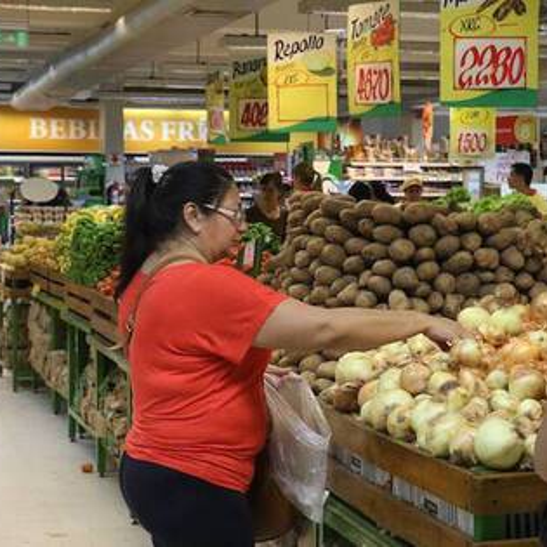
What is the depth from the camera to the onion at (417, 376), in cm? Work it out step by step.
Opposite edges: (400, 375), (430, 375)
Physical span parallel to the image plane ≈ 8.5 cm
Span in the image = 430 - 400 = 30 px
Focal length ≈ 1310 px
Distance from the camera = focal length × physical span / span in the image = 1310 × 8.5 / 30 = 371.2 cm
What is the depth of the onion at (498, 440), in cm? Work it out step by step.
Opposite edges: (498, 417), (498, 469)
Physical span parallel to the image plane ≈ 12.3 cm
Span in the image = 469 - 417 = 52 px
Distance from the camera = focal length × physical span / span in the image = 1310 × 12.3 / 52 = 309.9 cm
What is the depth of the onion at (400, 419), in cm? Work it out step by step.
Opposite edges: (405, 403), (405, 442)
Physical span parallel to the image plane ≈ 10.3 cm
Span in the image = 442 - 403 = 39 px
Distance from the camera = focal length × physical span / span in the image = 1310 × 10.3 / 39 = 346.0 cm
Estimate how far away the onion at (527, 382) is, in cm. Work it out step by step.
Opposite edges: (508, 383), (546, 383)
Physical span parallel to the image plane ≈ 10.1 cm
Span in the image = 546 - 508 = 38 px
Distance from the camera = focal length × physical span / span in the image = 1310 × 10.1 / 38 = 348.2 cm
